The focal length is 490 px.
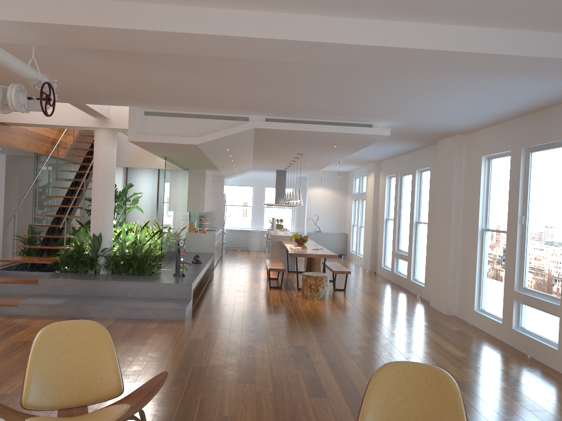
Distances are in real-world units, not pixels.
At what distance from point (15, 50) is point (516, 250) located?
18.2 ft

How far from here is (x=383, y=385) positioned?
2.50 metres

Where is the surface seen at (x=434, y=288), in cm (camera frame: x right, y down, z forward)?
(247, 126, 781)

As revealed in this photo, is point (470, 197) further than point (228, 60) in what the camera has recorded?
Yes

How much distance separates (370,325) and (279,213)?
1017 centimetres

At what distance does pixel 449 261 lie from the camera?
23.9 ft

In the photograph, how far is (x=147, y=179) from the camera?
38.3 ft

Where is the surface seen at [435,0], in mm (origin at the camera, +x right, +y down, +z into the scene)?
(927, -1259, 2919)

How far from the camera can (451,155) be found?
24.3ft

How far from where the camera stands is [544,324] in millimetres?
5234

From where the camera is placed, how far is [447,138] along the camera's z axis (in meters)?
7.60

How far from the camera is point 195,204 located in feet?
36.4

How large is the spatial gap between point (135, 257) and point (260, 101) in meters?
3.32

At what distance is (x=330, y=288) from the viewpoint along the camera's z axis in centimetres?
927

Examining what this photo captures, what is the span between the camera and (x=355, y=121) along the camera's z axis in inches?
258

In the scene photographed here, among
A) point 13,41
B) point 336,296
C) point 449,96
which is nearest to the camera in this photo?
point 13,41

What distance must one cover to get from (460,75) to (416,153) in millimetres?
5325

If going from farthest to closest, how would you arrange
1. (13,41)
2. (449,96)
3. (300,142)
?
1. (300,142)
2. (449,96)
3. (13,41)

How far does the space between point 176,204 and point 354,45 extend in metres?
6.83

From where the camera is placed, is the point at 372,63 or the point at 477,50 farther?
the point at 372,63

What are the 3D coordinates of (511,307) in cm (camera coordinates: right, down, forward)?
(273, 115, 577)

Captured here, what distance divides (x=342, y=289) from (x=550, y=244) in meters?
4.38

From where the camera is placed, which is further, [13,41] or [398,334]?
[398,334]
